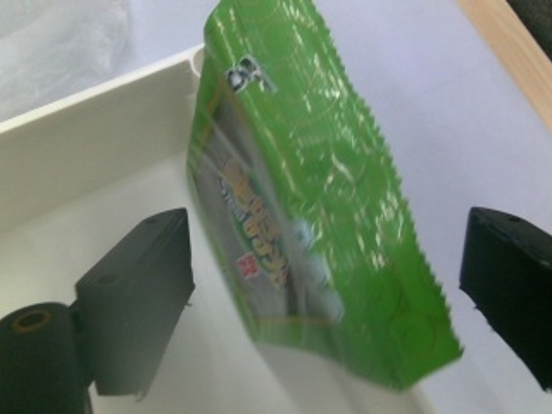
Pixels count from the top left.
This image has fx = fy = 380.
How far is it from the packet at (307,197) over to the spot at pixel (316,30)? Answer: Somewhere around 5.1 centimeters.
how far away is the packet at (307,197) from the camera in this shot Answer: Roughly 10.1 centimeters from the viewpoint.
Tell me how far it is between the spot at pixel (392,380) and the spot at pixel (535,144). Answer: Best guess: 23.6 centimeters.
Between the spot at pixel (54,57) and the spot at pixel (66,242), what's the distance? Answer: Close to 12.2 centimeters.
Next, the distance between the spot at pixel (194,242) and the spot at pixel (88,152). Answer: That's roughly 7.4 centimeters.
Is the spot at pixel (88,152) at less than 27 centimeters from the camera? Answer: yep
